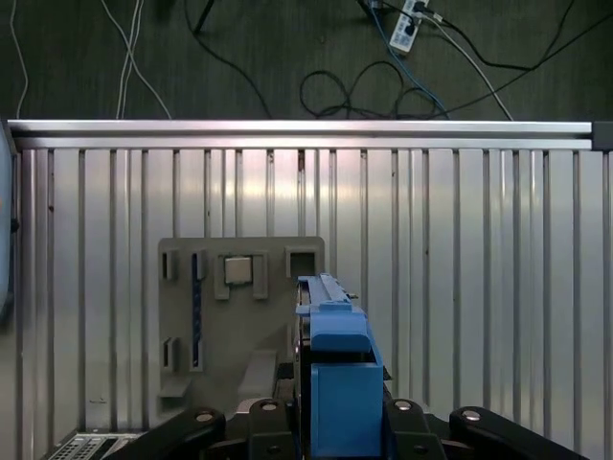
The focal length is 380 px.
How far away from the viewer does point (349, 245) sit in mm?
487

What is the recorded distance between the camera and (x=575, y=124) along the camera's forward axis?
19.32 inches

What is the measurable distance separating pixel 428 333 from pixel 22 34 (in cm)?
164.3

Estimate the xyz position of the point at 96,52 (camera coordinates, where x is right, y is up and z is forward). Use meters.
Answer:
(-0.732, 0.641, 1.323)

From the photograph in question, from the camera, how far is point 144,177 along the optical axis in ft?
1.588

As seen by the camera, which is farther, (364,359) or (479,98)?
(479,98)

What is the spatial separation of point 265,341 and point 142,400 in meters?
0.175

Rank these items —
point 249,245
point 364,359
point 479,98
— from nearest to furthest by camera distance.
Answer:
point 364,359 < point 249,245 < point 479,98

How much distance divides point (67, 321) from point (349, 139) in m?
0.427

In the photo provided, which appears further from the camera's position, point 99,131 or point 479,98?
point 479,98

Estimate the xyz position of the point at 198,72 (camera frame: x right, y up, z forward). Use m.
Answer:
(-0.370, 0.569, 1.327)

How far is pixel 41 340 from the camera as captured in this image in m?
0.477

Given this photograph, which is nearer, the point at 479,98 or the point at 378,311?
the point at 378,311

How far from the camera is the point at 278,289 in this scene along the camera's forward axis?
1.559ft

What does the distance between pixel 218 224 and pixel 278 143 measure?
12.8 cm

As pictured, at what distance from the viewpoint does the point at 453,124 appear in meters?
0.487

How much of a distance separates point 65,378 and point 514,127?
659 millimetres

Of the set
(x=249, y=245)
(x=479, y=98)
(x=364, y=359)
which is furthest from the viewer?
(x=479, y=98)

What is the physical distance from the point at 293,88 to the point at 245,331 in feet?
3.500

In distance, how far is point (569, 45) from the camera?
1.367m

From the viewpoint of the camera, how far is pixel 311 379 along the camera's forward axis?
110 millimetres

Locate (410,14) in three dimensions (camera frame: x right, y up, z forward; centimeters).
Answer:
(37.2, 76.9, 131.9)

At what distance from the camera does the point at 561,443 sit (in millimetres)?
491
